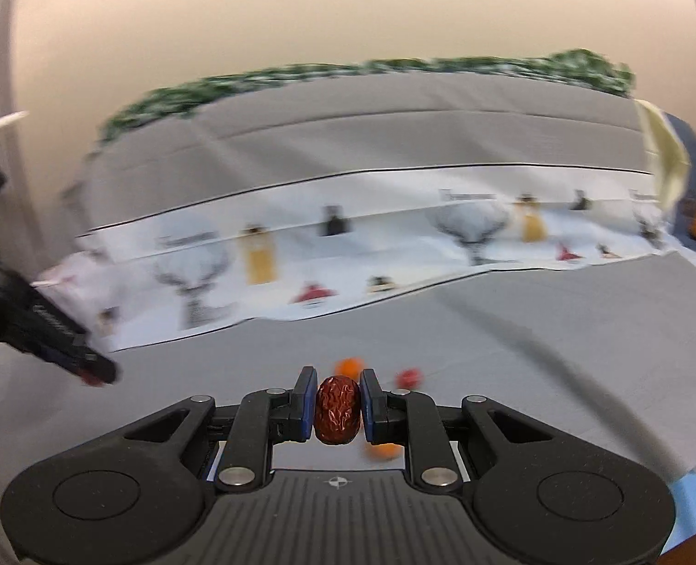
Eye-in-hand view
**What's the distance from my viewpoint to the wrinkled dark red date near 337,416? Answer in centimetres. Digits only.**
11.1

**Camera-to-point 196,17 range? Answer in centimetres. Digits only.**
63.4

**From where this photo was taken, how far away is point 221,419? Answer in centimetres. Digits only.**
8.3

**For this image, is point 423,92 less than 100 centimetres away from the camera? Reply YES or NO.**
YES

